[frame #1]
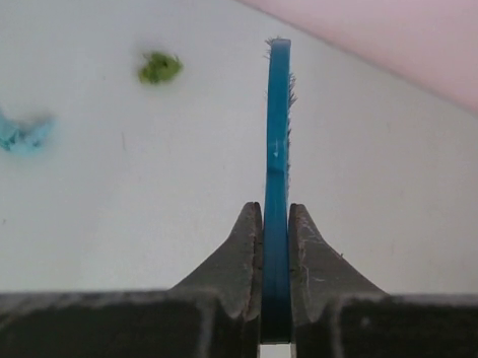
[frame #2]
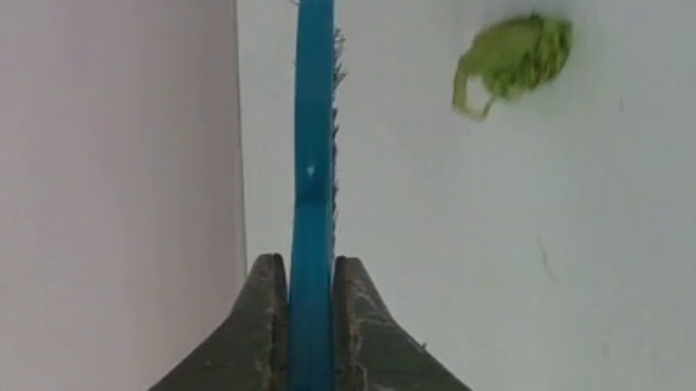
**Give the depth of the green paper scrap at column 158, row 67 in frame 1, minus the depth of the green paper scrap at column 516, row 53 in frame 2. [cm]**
18.7 cm

